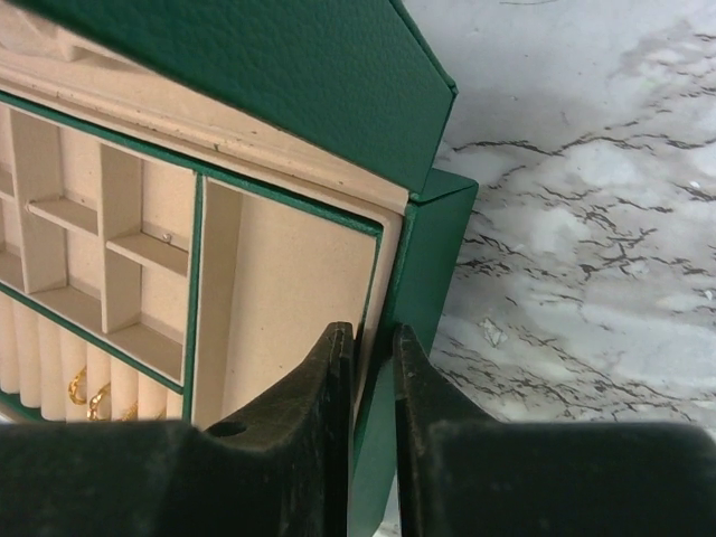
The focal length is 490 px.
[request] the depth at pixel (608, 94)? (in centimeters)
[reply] 14.5 centimeters.
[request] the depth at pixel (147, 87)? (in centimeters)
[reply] 15.4 centimeters.
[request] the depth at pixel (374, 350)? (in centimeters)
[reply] 14.0 centimeters.
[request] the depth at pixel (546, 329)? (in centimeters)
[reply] 17.3 centimeters.
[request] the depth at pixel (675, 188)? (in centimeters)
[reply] 14.3 centimeters.
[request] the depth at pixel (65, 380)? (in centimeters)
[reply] 23.1 centimeters.
